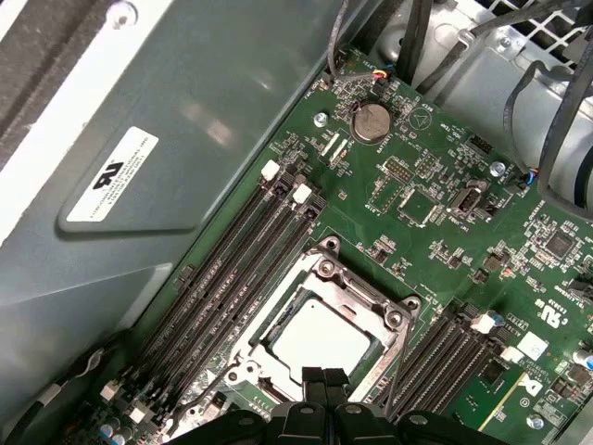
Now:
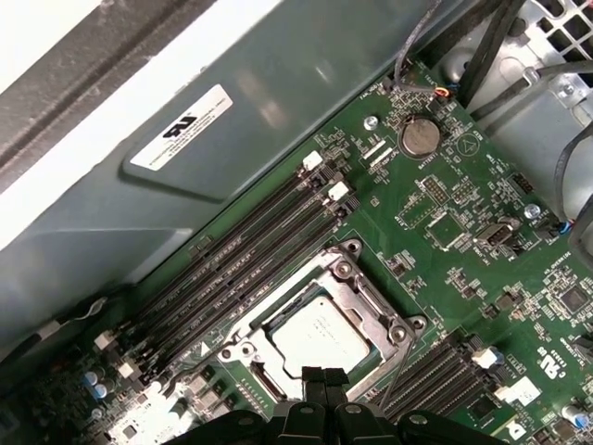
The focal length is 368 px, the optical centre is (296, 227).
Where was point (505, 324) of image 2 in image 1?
[498, 285]
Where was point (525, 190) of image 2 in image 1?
[485, 150]
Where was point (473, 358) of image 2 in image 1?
[472, 326]
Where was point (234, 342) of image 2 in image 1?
[238, 363]
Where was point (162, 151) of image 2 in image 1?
[99, 202]
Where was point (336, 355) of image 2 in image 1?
[339, 353]
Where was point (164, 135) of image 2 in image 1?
[94, 187]
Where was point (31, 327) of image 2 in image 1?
[30, 396]
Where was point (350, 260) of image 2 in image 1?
[331, 258]
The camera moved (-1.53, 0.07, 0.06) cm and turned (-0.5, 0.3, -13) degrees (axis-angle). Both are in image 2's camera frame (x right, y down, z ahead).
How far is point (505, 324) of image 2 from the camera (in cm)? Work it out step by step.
Match in image 1: (498, 285)
Lens distortion: small
Without the rotation = (498, 285) rotated by (0.5, -0.3, 13) degrees = (477, 325)
Disparity in x = 477 - 505 = -28 px
Pixels from centre = 477 - 296 = 181 px
Depth = (focal length * move right - pixels from centre * move ahead) / disparity = (368 * (-1.53) - 181 * 0.06) / (-28) = (-563.04 - 10.86) / (-28) = -573.9 / (-28) = 20.5 cm
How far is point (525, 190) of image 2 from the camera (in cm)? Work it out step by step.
Match in image 1: (485, 150)
Lens distortion: small
Without the rotation = (485, 150) rotated by (0.5, -0.3, 13) degrees = (496, 191)
Disparity in x = 496 - 525 = -29 px
Pixels from centre = 496 - 296 = 200 px
Depth = (focal length * move right - pixels from centre * move ahead) / disparity = (368 * (-1.53) - 200 * 0.06) / (-29) = (-563.04 - 12) / (-29) = -575.04 / (-29) = 19.8 cm
